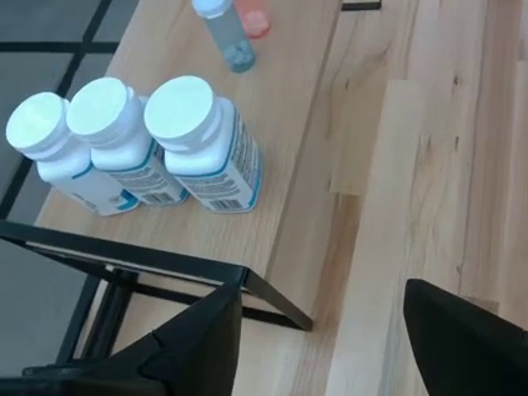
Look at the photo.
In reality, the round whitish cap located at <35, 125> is 3.9 cm wide.
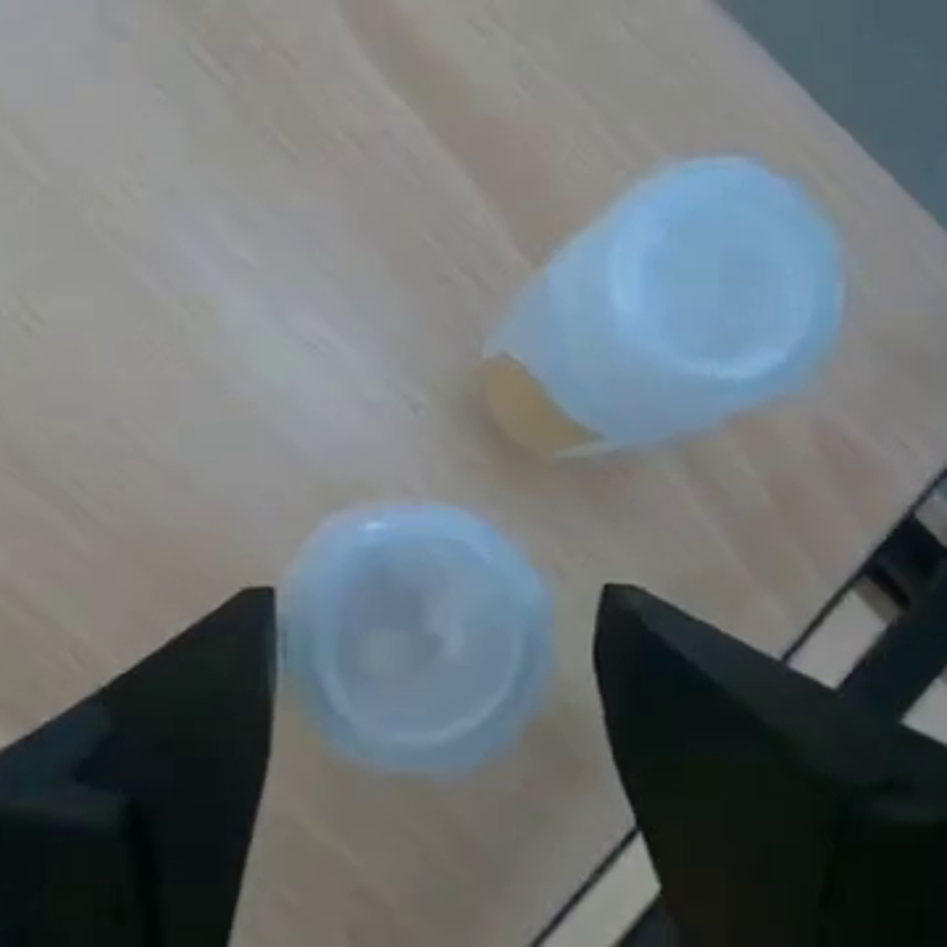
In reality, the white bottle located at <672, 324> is 3.1 cm wide.
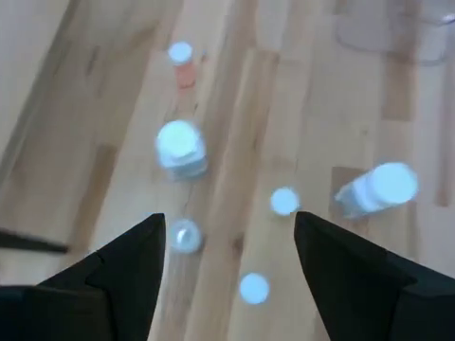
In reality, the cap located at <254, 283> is 2.6 cm wide.
